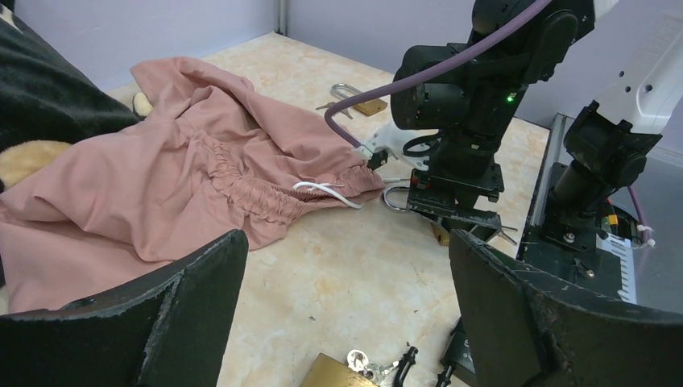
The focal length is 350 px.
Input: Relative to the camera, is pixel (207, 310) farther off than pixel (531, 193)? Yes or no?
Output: No.
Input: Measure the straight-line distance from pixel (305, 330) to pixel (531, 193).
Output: 40.1cm.
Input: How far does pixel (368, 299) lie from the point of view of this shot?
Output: 36.7cm.
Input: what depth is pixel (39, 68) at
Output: 35.5cm.
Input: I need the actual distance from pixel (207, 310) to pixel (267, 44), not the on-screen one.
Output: 85.0cm.
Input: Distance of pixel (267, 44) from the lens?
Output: 84.3cm.
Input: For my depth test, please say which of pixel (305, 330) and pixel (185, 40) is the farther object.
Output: Pixel (185, 40).
